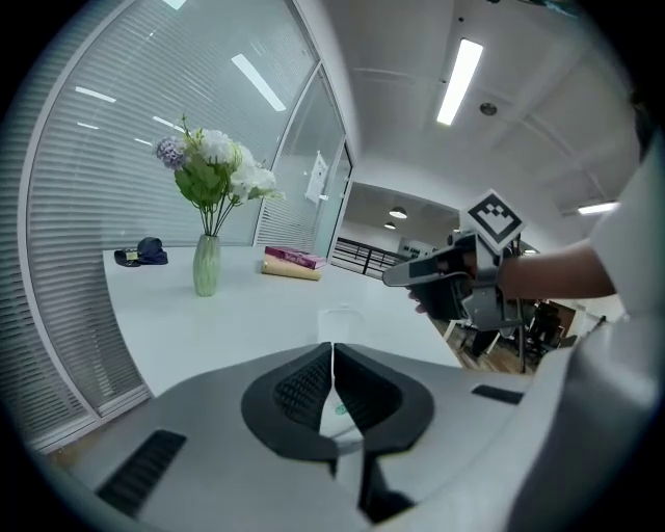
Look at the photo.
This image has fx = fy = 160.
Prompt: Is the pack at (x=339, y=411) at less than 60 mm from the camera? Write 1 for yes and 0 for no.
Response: 0

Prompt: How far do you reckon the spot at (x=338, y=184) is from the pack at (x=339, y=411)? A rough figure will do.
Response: 2691 mm.

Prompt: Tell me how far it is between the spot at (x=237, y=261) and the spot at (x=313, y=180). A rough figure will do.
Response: 1257 mm.

